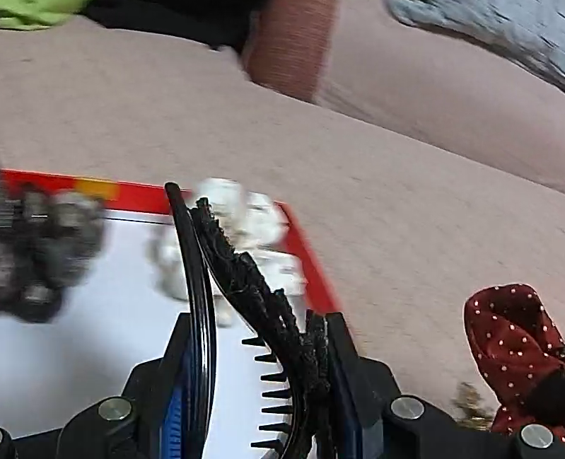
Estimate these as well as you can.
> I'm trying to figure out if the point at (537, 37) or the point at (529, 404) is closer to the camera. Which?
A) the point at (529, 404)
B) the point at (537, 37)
A
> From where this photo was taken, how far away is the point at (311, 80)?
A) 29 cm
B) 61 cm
B
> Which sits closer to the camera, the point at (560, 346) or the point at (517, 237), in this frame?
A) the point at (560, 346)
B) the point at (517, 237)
A
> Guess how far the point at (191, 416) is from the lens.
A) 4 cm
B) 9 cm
B
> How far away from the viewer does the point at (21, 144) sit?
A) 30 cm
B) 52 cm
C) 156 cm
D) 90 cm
A
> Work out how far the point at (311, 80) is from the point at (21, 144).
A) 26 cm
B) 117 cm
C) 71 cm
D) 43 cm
D
